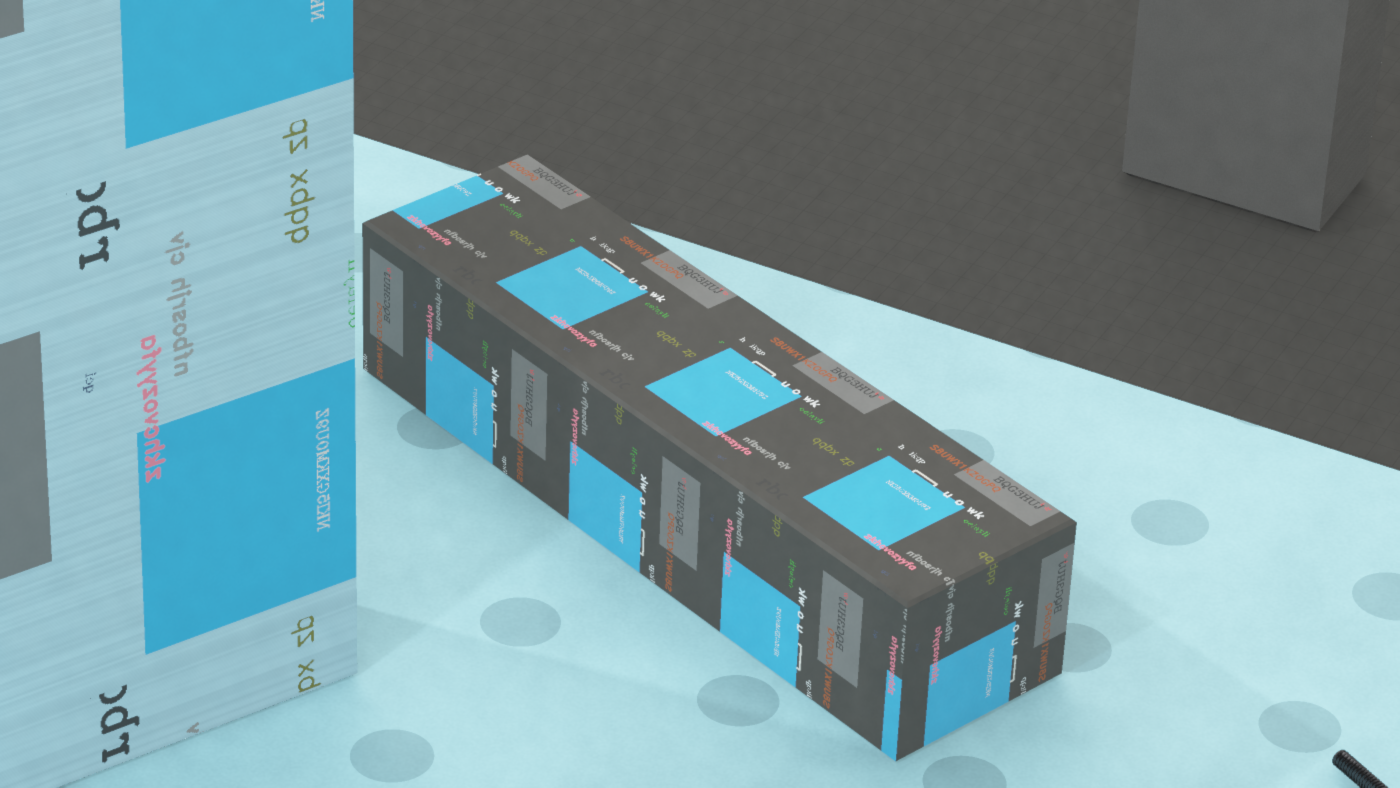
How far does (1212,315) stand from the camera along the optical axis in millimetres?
2693

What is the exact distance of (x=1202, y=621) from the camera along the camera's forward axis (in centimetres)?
100.4

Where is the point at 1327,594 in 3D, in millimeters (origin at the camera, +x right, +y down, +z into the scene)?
(134, 43, 1013)

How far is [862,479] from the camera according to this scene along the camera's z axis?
0.972m

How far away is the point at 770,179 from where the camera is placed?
2.795 meters

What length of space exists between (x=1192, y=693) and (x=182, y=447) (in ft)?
0.717

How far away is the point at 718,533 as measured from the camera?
3.217 feet

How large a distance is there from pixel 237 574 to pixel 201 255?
78mm

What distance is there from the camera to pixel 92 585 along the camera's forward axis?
3.027ft

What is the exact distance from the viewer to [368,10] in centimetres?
294.1

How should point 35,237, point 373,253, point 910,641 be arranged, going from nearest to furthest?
1. point 35,237
2. point 910,641
3. point 373,253

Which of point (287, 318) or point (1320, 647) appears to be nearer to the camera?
point (287, 318)

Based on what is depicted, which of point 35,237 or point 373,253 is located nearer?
point 35,237

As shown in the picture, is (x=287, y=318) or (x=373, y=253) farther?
(x=373, y=253)

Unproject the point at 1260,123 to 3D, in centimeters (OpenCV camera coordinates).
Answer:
(32.4, -15.6, 274.5)

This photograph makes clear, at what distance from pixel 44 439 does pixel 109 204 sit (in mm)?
50

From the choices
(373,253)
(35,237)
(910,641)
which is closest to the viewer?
(35,237)

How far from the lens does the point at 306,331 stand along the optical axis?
922 millimetres

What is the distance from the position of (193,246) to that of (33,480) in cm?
5.4

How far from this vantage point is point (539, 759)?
0.958 m

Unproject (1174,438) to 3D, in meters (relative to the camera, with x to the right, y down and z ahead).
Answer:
(0.106, 0.010, 1.059)

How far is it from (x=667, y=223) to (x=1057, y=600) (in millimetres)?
1787

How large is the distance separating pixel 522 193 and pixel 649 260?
0.038 m
